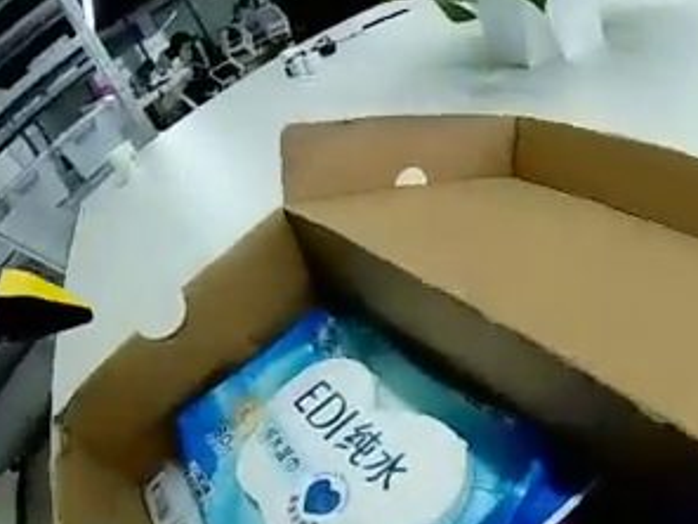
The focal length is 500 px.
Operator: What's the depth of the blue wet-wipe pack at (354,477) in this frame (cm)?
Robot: 15.7 cm.
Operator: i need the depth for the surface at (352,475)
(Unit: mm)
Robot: 158 mm.
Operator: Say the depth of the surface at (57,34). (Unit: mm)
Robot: 2978 mm.
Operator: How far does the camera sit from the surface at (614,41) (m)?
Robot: 0.489 m.
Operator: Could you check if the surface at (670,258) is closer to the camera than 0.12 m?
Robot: No.
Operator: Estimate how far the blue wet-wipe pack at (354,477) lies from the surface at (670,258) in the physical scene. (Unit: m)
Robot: 0.148 m.
